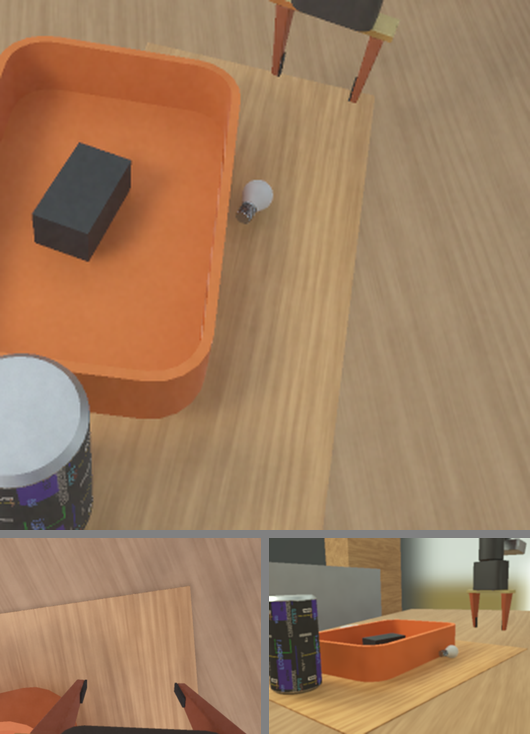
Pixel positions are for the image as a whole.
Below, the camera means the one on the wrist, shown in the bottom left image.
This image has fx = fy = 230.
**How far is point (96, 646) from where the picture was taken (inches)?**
I'd estimate 7.6 in.

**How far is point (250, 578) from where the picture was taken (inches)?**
I'd estimate 7.4 in.

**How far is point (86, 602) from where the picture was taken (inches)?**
I'd estimate 7.2 in.

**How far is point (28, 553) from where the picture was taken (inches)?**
I'd estimate 6.8 in.

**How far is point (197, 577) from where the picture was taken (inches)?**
I'd estimate 7.3 in.

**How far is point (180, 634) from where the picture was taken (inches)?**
I'd estimate 7.6 in.

